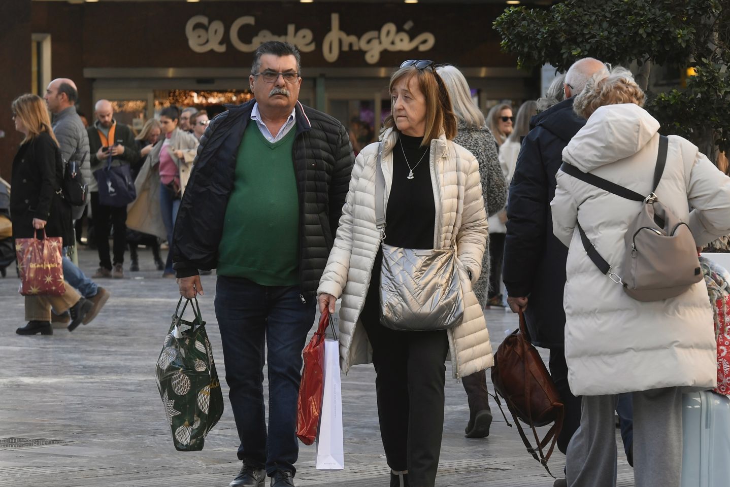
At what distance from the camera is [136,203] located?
117 feet

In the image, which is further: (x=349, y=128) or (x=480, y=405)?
(x=349, y=128)

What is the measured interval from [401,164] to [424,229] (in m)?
0.34

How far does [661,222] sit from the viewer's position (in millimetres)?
10550

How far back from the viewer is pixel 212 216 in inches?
497

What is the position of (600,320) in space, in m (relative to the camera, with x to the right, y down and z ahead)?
(0.86, 0.28, 10.64)

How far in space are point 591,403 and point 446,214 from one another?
1.24 m

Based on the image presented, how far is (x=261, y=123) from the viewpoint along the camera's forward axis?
12.8 m

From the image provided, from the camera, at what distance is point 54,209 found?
78.5 ft

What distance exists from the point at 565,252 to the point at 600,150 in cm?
215

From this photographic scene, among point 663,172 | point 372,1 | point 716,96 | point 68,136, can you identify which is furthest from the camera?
point 372,1

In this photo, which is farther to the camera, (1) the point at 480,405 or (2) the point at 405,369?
(1) the point at 480,405

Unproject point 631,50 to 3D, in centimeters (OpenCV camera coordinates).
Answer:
(153, -111, 1679)

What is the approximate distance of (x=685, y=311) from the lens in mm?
10571

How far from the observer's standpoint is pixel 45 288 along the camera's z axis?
2374cm

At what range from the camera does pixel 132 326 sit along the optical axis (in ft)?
85.6

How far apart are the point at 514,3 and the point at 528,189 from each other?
4420cm

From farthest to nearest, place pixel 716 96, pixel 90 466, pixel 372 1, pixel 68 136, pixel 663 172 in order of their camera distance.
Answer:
pixel 372 1 > pixel 68 136 > pixel 716 96 > pixel 90 466 > pixel 663 172

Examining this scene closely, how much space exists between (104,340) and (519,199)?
1166 centimetres

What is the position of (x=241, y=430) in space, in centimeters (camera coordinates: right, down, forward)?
(-55, 84, 1306)

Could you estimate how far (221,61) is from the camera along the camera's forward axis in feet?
186

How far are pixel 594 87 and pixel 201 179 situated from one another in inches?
71.5

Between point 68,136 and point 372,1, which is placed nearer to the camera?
point 68,136
